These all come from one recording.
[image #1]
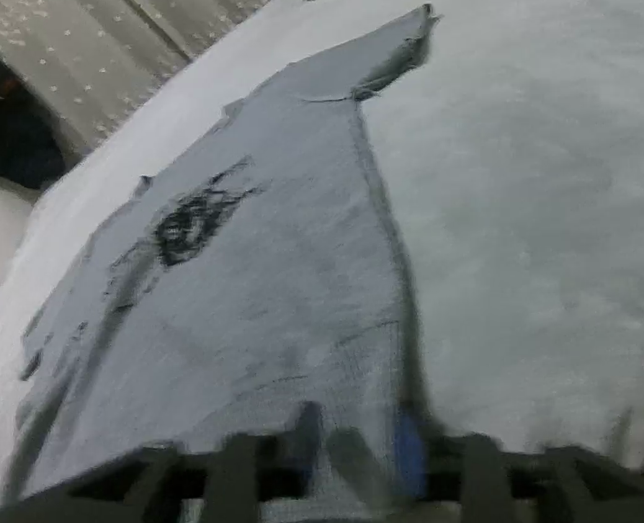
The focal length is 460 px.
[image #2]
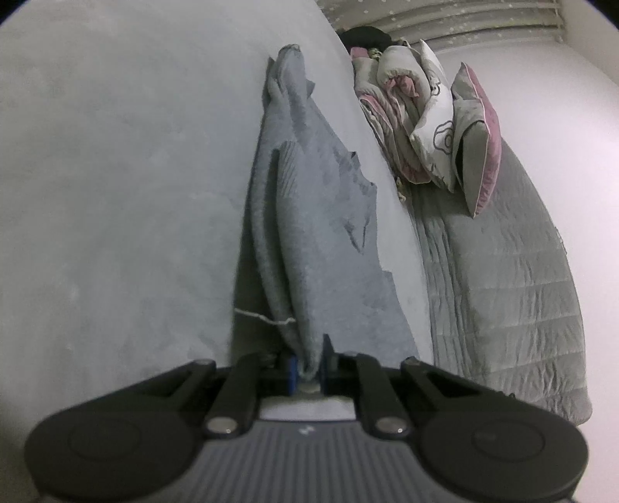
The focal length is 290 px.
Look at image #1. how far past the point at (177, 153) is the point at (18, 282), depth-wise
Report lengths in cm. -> 36 centimeters behind.
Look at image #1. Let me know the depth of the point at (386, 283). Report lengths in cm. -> That's 19 centimeters.
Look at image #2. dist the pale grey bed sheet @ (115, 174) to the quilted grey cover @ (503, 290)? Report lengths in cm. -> My estimate is 107 centimeters.
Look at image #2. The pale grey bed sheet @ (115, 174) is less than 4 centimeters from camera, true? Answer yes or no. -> No
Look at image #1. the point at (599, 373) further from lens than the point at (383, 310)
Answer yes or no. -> No
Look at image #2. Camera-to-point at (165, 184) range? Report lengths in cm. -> It's 11 centimeters away.
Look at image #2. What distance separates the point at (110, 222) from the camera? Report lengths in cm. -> 9 centimeters, roughly.
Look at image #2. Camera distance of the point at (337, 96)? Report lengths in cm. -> Roughly 52 centimeters.
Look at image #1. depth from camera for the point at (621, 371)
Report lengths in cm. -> That's 11 centimeters.
